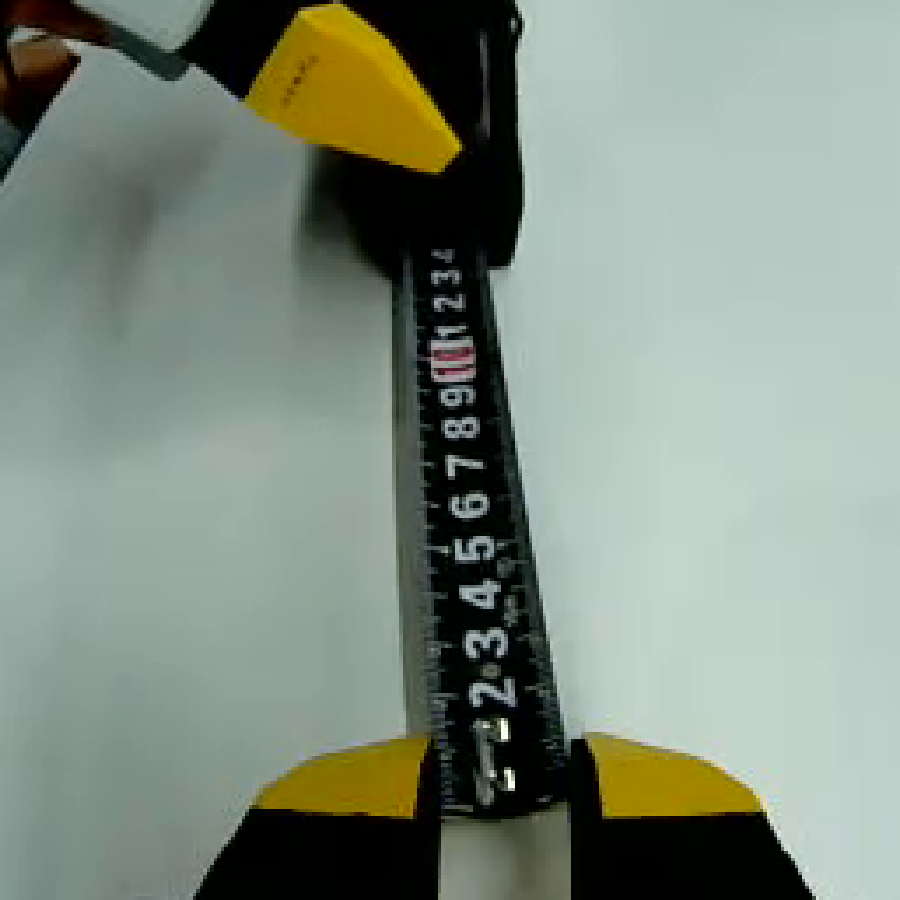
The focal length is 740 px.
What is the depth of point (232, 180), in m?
0.259
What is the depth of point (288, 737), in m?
0.136
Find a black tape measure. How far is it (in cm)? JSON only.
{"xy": [474, 583], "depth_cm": 13.4}
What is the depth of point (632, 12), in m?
0.332
